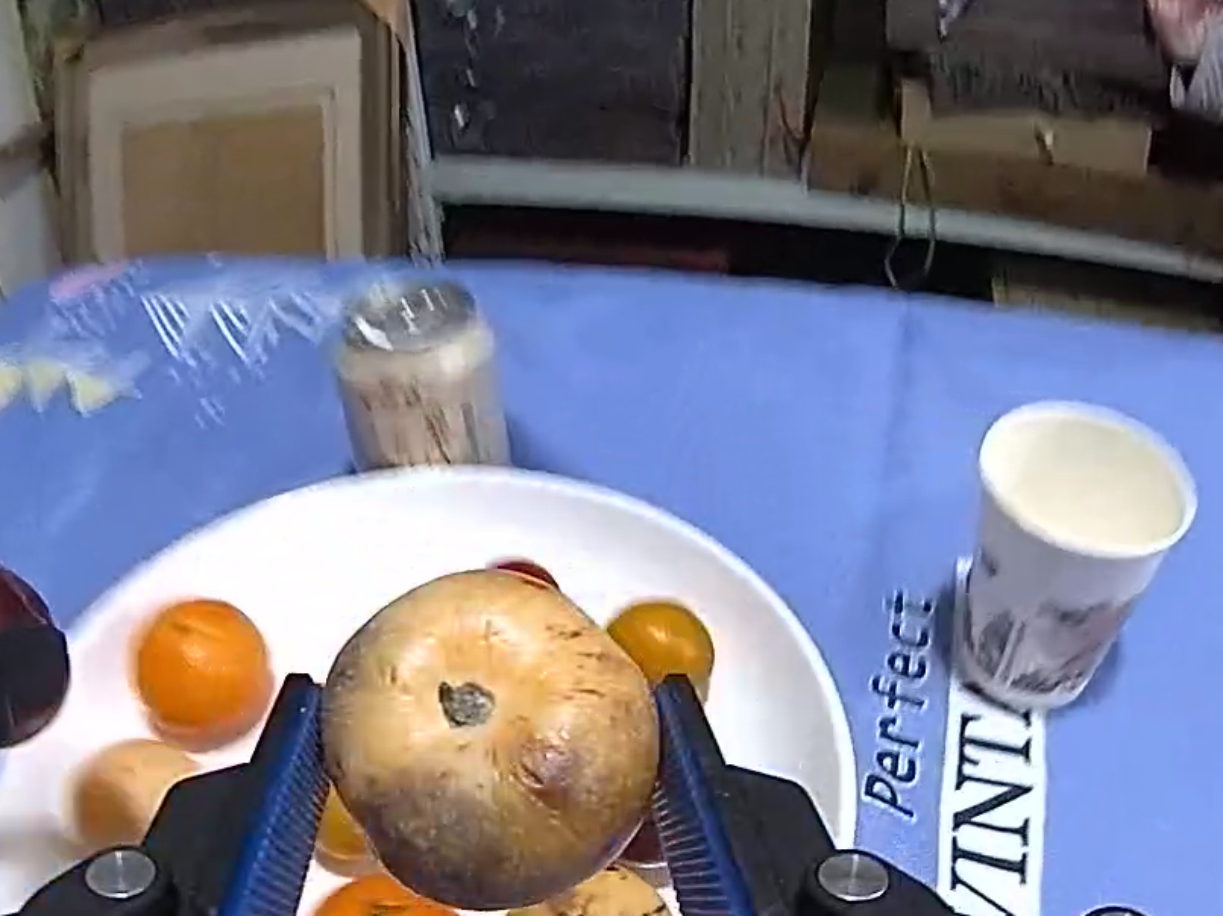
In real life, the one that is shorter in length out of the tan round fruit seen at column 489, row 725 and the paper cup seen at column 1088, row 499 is the tan round fruit.
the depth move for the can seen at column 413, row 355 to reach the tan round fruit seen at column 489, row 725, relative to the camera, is closer
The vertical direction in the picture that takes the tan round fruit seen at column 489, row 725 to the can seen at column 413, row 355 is up.
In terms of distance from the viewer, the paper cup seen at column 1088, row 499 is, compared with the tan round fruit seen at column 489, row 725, farther.
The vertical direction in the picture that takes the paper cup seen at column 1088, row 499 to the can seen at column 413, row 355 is up.
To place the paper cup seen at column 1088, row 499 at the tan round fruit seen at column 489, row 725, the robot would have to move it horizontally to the left in the image.
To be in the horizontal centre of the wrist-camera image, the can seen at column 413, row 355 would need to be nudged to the right.
